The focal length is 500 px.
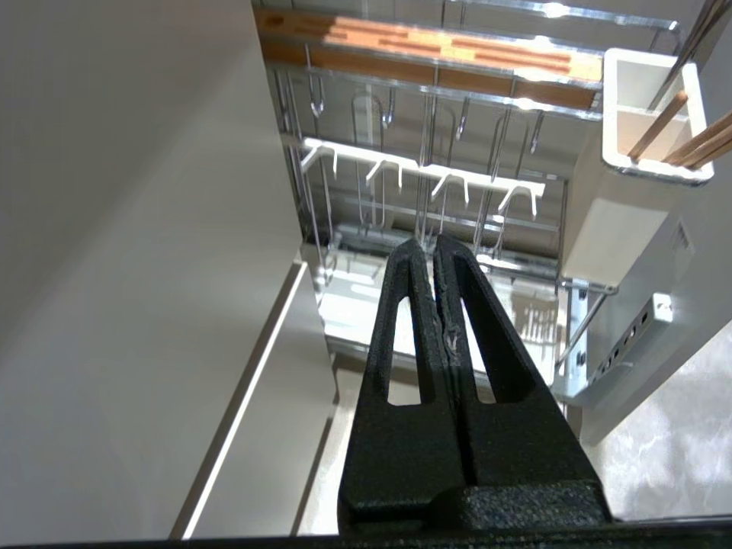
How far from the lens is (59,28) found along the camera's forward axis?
184 mm

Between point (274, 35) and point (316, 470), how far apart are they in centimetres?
63.2

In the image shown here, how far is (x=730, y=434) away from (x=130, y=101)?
39.05 inches

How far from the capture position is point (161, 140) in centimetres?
25.2

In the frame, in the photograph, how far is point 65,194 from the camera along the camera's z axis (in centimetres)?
20.1

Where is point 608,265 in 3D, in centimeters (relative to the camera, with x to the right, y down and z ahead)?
(23.2, -0.8, 46.2)

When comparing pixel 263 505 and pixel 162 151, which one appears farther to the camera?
pixel 263 505

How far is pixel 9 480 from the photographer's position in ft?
0.669

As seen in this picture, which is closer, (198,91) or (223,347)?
(198,91)

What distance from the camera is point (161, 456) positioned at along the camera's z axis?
316 mm

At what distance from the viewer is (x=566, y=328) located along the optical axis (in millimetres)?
708

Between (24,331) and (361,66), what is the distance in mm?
381

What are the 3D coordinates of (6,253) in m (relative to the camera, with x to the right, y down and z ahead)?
(-0.126, -0.007, 0.180)

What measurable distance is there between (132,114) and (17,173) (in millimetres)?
63

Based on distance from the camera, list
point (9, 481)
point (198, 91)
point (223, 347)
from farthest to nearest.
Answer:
point (223, 347)
point (198, 91)
point (9, 481)

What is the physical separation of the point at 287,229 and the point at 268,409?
0.175 metres

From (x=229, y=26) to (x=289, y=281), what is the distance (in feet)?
0.845

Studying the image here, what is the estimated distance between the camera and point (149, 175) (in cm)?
24.9

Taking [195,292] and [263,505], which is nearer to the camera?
[195,292]

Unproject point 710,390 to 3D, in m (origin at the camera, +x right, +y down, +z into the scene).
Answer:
(0.618, 0.209, 0.848)

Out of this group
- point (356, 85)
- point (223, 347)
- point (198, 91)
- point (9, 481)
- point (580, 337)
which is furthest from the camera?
point (580, 337)

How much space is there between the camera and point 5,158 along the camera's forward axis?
0.569ft

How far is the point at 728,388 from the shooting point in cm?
85.0
